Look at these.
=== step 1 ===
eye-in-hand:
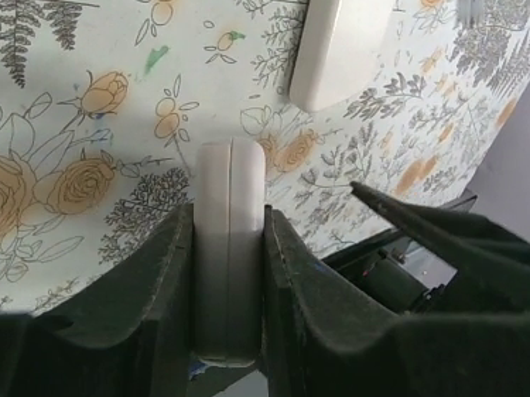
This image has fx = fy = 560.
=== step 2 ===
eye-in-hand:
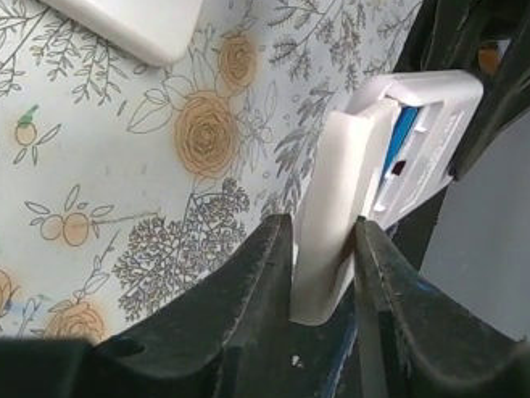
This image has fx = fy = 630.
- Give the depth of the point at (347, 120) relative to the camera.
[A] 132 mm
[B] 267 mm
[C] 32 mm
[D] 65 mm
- [A] 132 mm
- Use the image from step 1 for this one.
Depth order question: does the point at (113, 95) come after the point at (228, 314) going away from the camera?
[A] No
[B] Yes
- [B] Yes
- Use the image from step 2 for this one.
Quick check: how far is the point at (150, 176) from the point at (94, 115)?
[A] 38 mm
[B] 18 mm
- [A] 38 mm
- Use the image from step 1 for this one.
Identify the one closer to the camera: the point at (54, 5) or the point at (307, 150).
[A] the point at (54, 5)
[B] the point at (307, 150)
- [A] the point at (54, 5)
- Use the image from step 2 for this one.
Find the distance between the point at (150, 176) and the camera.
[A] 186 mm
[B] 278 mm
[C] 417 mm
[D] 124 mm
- [B] 278 mm
